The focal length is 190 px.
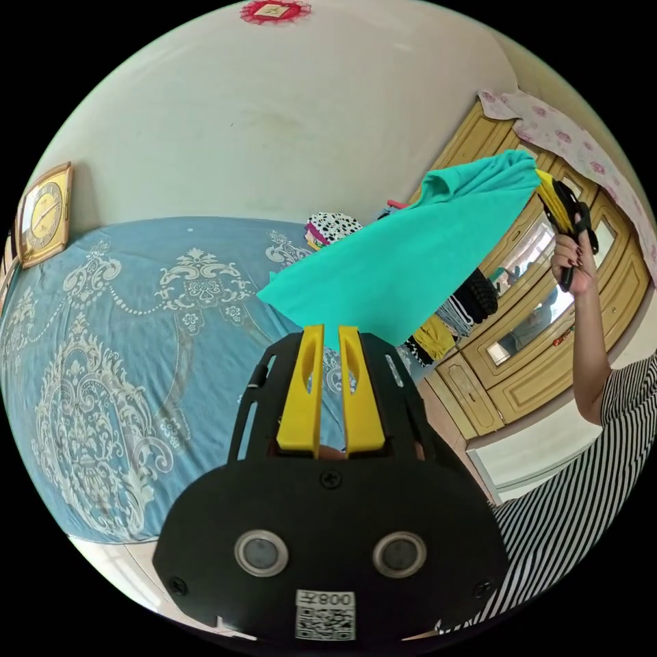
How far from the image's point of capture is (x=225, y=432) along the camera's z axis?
1.453 feet

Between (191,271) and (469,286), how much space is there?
1.700 metres

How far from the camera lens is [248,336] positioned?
0.657 metres

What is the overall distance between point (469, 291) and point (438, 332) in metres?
0.488

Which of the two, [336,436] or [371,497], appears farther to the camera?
[336,436]

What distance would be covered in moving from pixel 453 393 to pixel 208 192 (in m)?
3.049

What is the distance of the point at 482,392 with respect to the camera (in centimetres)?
179.9

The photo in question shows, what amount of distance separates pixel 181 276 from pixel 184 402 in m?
0.545

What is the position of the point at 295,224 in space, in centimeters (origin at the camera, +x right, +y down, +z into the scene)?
(-29.1, -90.1, 141.3)

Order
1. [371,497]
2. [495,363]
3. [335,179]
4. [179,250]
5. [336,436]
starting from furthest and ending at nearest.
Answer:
[495,363] → [335,179] → [179,250] → [336,436] → [371,497]

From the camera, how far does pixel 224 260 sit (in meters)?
0.832

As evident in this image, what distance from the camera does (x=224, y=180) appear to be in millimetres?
867

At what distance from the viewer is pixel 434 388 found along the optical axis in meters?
2.184

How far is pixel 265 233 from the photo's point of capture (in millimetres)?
1136

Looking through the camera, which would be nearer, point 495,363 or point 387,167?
point 387,167

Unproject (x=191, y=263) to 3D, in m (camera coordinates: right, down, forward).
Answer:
(-0.649, -0.331, 0.721)

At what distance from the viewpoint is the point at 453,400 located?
205.0 cm

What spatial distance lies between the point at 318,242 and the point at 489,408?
255.8 cm

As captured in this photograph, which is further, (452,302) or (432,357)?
(452,302)

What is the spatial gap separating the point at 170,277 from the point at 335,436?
2.942ft

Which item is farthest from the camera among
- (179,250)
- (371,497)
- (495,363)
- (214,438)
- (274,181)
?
(495,363)

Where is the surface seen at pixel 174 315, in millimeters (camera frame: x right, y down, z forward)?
(-566, -72, 558)

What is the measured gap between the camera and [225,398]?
498 mm
